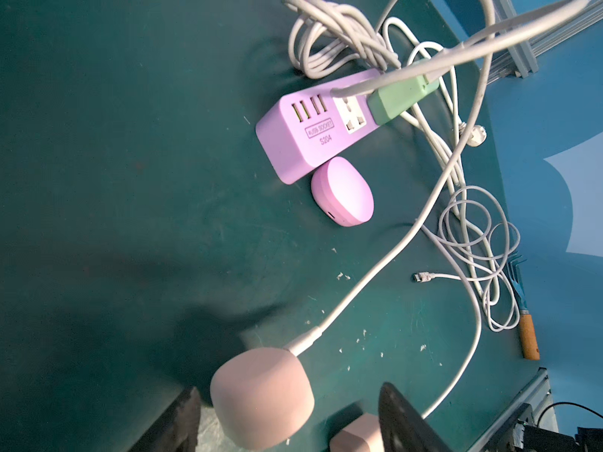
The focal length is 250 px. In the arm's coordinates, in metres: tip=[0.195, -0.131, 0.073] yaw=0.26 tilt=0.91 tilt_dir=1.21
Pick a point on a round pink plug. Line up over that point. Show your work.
Round pink plug: at (263, 397)
Where the gripper would land: (256, 376)
Error right in the image ≈ 0.001 m
Error up in the image ≈ -0.008 m
Image right, in the arm's axes = (cos(yaw), sin(yaw)) = (cos(0.26), sin(0.26)) = (0.966, 0.257)
Image up, in the arm's axes = (-sin(yaw), cos(yaw)) = (-0.257, 0.966)
Move = error right × image right + error up × image up = 0.001 × (0.966, 0.257) + (-0.008) × (-0.257, 0.966) = (0.003, -0.007) m
Goal = tip + move = (0.195, -0.131) + (0.003, -0.007) = (0.198, -0.138) m
Length of the move = √(0.003² + (-0.007)²) = 0.008 m
Lined up before the move (within 0.02 m)? 0.008 < 0.02, so yes
